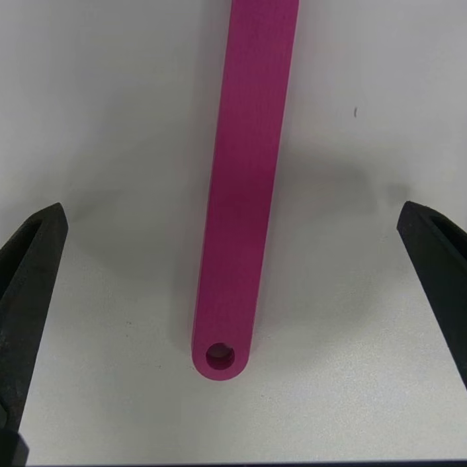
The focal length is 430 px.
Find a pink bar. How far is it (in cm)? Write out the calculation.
Location: (262, 25)
Opposite edges: (210, 183), (272, 192)
Size in the image = √((272 - 210)² + (192 - 183)²) = 63 px
Actual size ≈ 1.8 cm
Distance = focal length × actual size / size in the image = 430 × 1.8 / 63 = 12.3 cm
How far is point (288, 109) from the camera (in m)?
0.13
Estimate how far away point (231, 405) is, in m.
0.14
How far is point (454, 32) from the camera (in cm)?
12.4
